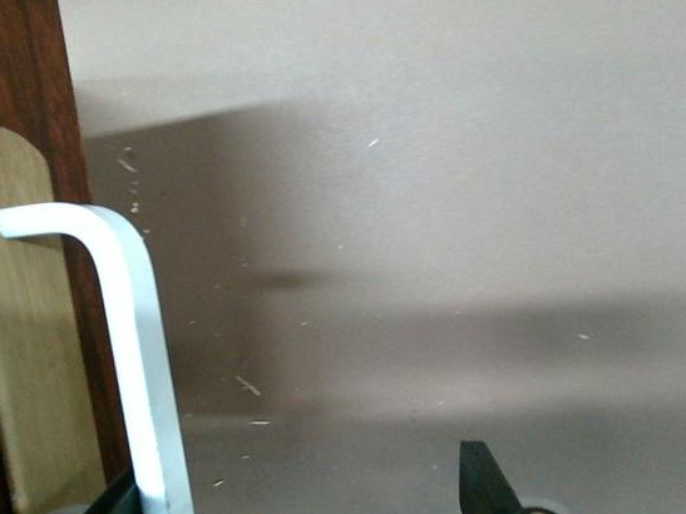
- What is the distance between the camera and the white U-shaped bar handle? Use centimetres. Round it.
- Estimated at 11 cm.
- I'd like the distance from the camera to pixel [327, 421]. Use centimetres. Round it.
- Estimated at 27 cm.
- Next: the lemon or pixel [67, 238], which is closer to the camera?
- There isn't a lemon in this view.
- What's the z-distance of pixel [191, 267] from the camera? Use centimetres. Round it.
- 28 cm from the camera.
